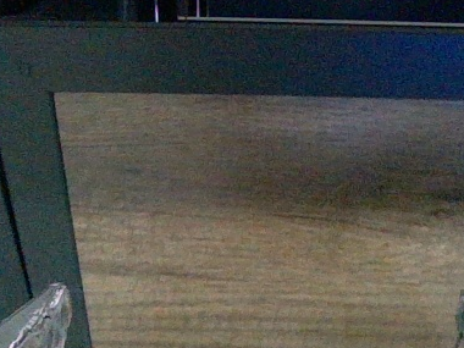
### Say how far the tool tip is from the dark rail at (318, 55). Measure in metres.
about 0.112 meters

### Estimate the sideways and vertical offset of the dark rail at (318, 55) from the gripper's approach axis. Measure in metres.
right by 0.028 meters; up by 0.026 meters

